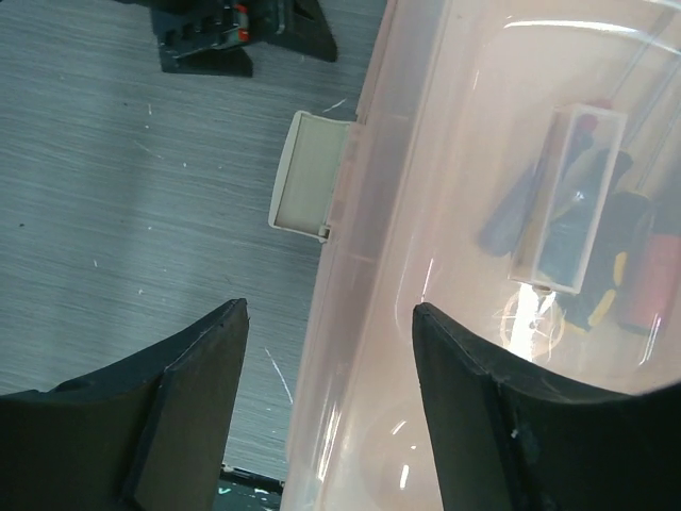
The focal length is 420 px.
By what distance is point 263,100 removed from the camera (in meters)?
0.409

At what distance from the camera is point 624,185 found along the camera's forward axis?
0.808 feet

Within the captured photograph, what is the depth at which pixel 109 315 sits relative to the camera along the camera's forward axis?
1.400 ft

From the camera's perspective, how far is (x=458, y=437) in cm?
9.6

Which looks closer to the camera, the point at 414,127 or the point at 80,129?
the point at 414,127

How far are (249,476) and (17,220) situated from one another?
35.8 centimetres

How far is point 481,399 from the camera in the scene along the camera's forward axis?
0.263 ft

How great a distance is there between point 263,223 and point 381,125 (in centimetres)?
23.3

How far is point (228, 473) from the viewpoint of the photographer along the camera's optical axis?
0.420 meters

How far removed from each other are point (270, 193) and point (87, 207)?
0.631 feet

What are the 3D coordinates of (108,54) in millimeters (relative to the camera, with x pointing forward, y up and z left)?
(421, 209, 231)

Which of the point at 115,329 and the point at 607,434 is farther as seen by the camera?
the point at 115,329

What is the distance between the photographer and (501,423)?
0.071 metres

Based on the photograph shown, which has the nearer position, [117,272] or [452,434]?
[452,434]

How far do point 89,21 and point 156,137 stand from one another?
13.9 cm

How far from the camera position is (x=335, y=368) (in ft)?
0.684

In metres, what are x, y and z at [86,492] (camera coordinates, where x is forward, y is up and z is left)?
(0.061, -0.034, 0.036)
